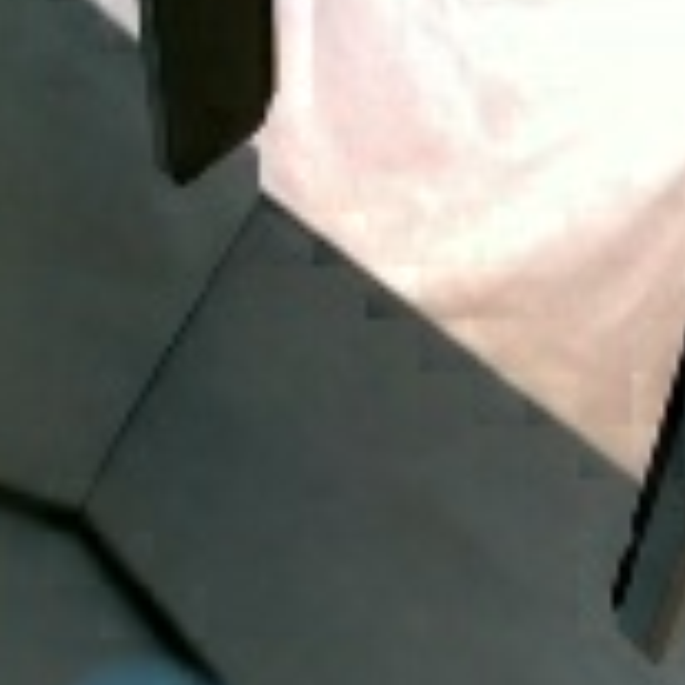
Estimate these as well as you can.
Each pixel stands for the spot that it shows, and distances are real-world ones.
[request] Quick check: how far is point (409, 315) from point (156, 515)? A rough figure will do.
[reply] 6 inches
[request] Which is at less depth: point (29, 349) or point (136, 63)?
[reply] point (29, 349)
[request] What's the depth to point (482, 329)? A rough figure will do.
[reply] 25 inches
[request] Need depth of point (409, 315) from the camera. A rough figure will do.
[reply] 22 inches
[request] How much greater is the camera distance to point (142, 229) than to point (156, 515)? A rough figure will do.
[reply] 3 inches
